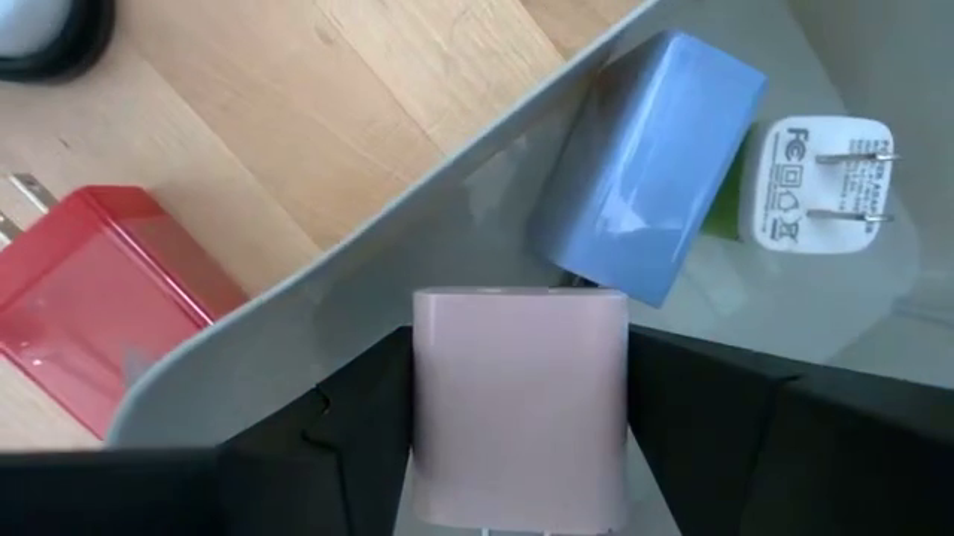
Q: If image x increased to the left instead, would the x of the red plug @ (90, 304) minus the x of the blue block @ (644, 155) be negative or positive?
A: Positive
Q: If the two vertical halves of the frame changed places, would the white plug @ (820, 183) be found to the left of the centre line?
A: Yes
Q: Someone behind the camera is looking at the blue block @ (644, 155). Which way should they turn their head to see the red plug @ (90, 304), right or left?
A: Left
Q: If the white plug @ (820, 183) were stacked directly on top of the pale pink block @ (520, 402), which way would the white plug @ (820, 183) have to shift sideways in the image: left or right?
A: Left
